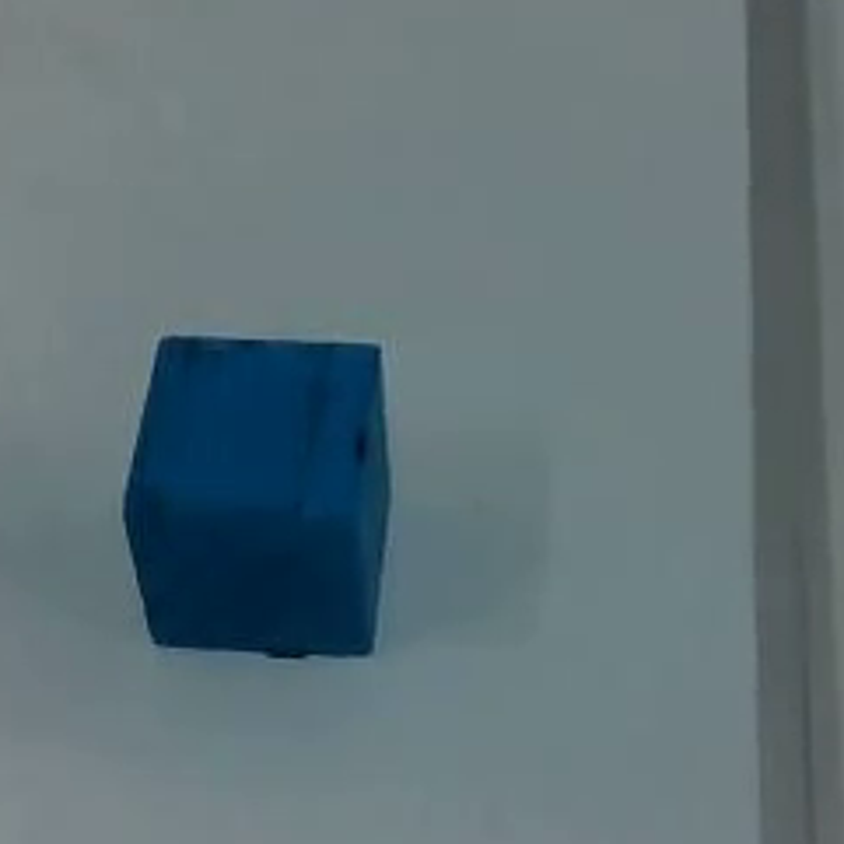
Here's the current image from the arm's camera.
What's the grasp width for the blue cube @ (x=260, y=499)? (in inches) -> roughly 2.2 inches
